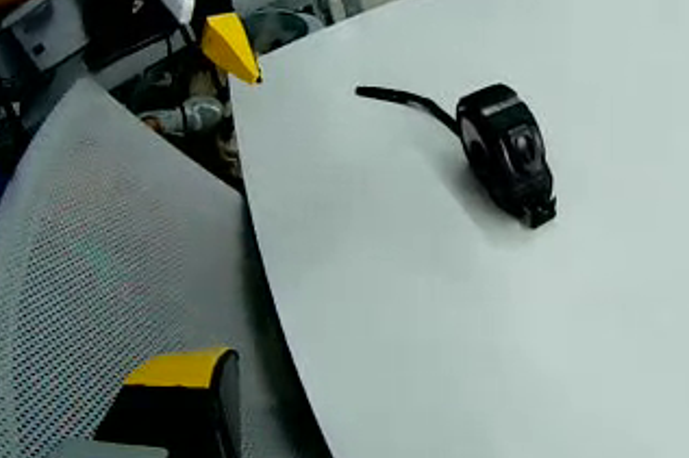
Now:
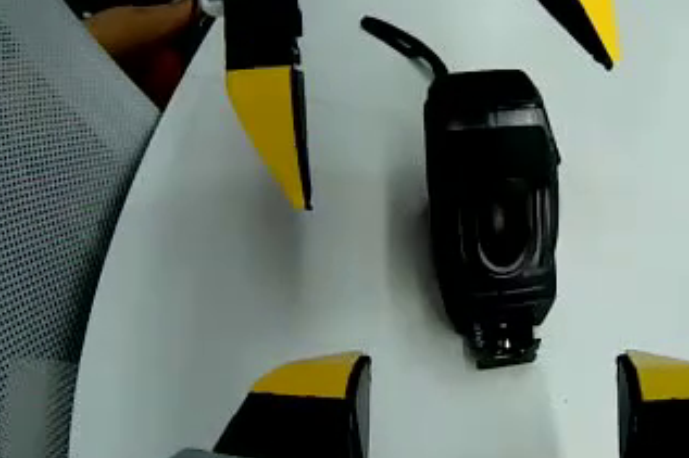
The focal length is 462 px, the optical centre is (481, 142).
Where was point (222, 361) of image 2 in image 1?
[398, 288]
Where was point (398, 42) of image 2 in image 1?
[389, 96]
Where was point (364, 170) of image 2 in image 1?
[417, 168]
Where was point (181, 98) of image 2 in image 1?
[256, 176]
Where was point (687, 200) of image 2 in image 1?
[594, 122]
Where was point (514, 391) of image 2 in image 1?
[552, 230]
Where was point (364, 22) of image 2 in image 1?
[358, 91]
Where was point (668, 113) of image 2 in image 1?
[566, 83]
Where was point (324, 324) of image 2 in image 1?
[444, 243]
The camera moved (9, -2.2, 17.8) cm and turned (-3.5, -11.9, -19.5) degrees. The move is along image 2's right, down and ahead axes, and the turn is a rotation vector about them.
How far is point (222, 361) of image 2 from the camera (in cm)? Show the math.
In image 1: (398, 288)
Lens distortion: too large to triangulate
Depth ≈ 16.1 cm
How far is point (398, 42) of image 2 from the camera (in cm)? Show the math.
In image 1: (389, 96)
Lens distortion: small
Corrected for the turn = (389, 96) rotated by (3.5, 11.9, 19.5) degrees = (509, 57)
Disparity in x = 509 − 398 = 111 px
Pixels from centre = 509 − 481 = 28 px
Depth = (focal length × move right − pixels from centre × move ahead) ÷ disparity = (462 × 9 − 28 × 17.8) ÷ 111 = (4158 − 498.4) ÷ 111 = 3659.6 ÷ 111 = 33.0 cm
